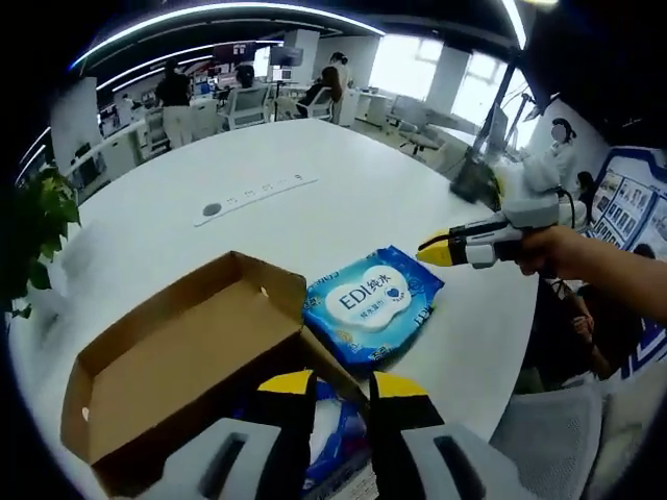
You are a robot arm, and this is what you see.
Kindly provide the distance between the spot at pixel <513, 293> and the spot at pixel <363, 149>. Give it in centimetres.
Approx. 62.9 cm
Ranking the spot at pixel <342, 314> and the spot at pixel <513, 293> by distance from the camera, which comes out farther?
The spot at pixel <513, 293>
Distance of the spot at pixel <456, 151> from the lens? Give it in centimetres.
Approx. 157.9 cm
